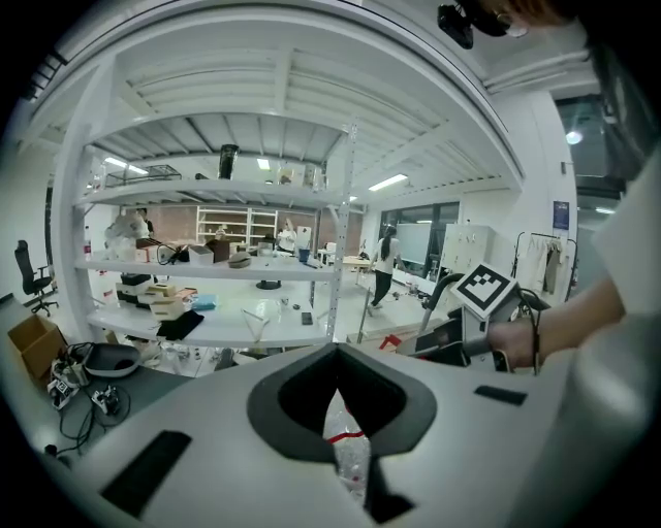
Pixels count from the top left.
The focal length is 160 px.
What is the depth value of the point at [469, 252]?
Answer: From the lens, the point at [469, 252] is about 237.0 cm away.
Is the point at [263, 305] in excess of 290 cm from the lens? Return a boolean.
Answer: false
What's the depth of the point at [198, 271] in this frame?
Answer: The distance between the lens and the point at [198, 271] is 63.5 cm.
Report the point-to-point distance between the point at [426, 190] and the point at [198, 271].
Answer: The real-world distance between the point at [426, 190] and the point at [198, 271] is approximately 483.1 cm.
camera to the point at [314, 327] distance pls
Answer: In camera coordinates, the point at [314, 327] has a depth of 102.7 cm.
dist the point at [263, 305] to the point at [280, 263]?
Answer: The vector from the point at [263, 305] to the point at [280, 263] has a length of 51.8 cm.
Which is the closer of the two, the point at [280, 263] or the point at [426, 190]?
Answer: Comparing the point at [280, 263] and the point at [426, 190], the smaller distance from the camera belongs to the point at [280, 263].
